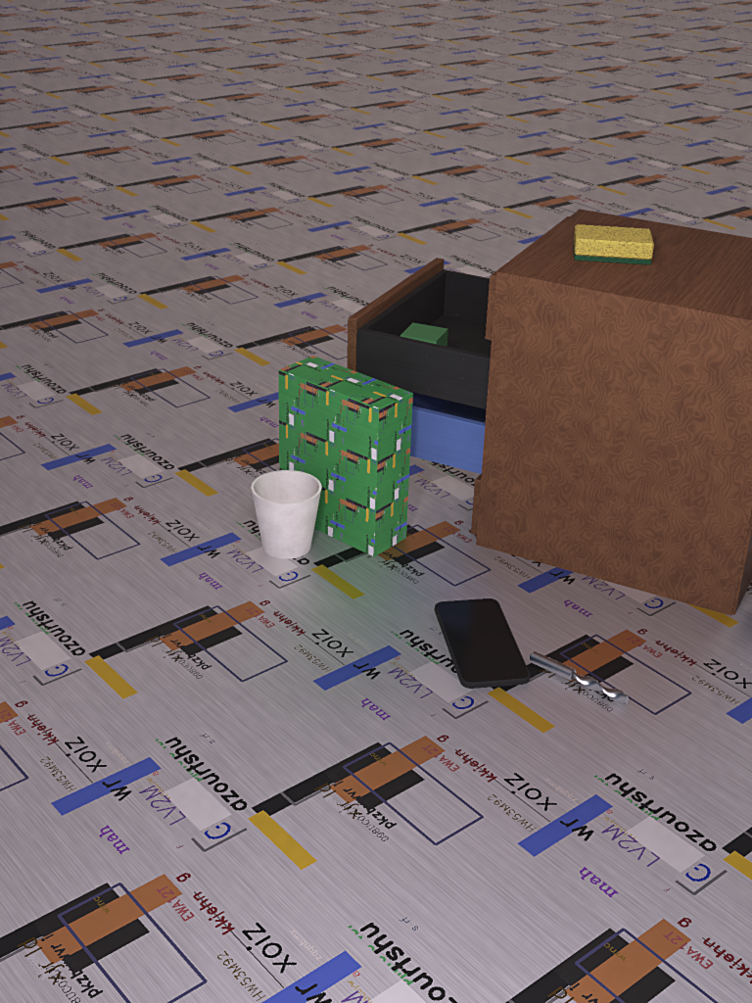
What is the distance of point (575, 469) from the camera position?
5.038 ft

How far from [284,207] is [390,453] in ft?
4.66

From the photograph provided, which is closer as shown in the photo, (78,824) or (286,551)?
(78,824)

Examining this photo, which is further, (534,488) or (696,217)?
(696,217)

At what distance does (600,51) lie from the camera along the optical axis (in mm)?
4482

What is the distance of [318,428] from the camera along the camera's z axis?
1595 mm

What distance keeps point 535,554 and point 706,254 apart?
408 mm

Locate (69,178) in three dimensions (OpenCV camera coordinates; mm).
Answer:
(-692, -727, 2985)

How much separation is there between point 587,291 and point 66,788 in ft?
2.44

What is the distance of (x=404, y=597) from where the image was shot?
60.61 inches

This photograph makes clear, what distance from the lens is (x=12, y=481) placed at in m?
1.75

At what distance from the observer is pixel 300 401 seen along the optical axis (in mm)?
1599

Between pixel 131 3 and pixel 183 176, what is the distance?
7.828 feet

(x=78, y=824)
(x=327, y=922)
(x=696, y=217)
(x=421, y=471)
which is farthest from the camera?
(x=696, y=217)

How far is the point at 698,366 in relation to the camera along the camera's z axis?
55.61 inches

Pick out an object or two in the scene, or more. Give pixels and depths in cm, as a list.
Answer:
- box (349, 450): 157.3 cm

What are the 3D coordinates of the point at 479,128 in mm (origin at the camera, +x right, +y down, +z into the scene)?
(273, -984, 3497)

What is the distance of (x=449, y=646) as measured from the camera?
1.44 m
